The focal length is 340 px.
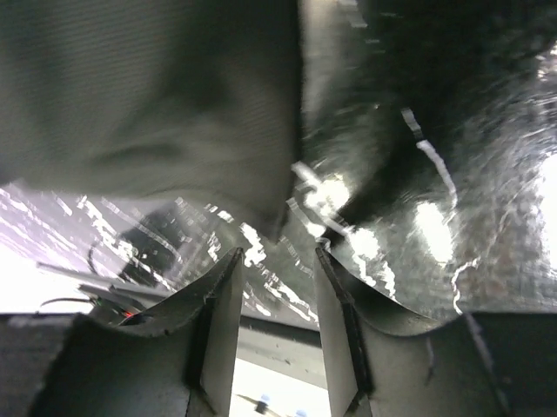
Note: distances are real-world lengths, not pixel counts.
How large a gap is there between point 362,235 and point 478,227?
0.04 m

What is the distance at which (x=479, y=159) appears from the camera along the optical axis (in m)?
0.09

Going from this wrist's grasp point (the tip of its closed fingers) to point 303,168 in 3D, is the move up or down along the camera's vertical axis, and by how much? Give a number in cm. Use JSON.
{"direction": "up", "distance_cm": 3.4}

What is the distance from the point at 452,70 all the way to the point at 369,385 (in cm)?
6.6

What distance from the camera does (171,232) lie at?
0.697ft

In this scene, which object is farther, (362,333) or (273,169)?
(273,169)

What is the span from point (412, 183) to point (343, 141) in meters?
0.02

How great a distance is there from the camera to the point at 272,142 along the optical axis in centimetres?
11.1

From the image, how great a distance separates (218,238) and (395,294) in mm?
96

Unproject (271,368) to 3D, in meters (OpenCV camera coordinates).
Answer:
(-0.012, 0.185, 0.399)

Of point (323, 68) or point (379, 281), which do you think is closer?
point (323, 68)

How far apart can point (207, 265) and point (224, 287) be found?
13.6 cm

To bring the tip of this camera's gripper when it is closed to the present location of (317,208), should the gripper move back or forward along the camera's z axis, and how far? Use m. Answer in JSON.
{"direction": "back", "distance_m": 0.019}

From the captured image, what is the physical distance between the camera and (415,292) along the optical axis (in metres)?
0.15

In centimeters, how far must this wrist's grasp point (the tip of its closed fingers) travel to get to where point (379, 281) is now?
4.6

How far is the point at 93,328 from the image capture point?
0.124ft

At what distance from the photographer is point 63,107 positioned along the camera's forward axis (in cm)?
8.5

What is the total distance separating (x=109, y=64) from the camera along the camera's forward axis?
76 millimetres

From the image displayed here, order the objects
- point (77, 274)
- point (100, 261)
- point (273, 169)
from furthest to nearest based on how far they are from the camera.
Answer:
point (77, 274), point (100, 261), point (273, 169)

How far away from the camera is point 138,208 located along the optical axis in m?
0.21

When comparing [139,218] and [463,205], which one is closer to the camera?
[463,205]

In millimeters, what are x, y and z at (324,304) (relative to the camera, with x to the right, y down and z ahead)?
(15, 32, 117)

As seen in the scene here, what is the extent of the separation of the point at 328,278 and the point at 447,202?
0.140 ft

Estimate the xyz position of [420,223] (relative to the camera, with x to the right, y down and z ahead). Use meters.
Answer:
(0.046, 0.004, 0.113)

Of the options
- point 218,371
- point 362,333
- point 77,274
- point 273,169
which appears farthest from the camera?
point 77,274

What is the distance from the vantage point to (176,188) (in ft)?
0.49

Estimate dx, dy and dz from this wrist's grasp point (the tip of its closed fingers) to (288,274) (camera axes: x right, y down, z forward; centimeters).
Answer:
(0.5, 1.5, 3.8)
